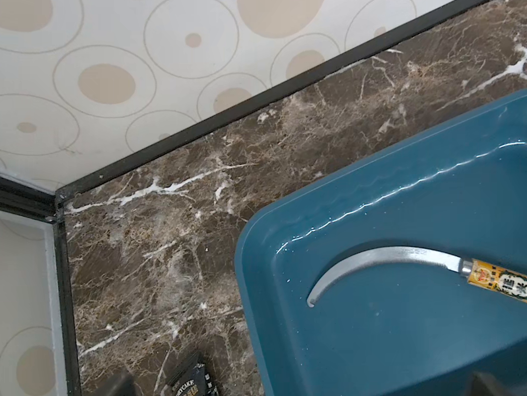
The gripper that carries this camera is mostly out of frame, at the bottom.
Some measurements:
> Estimate the distance from the fingertips to the small black snack wrapper. Measure in metres.
About 0.304 m.
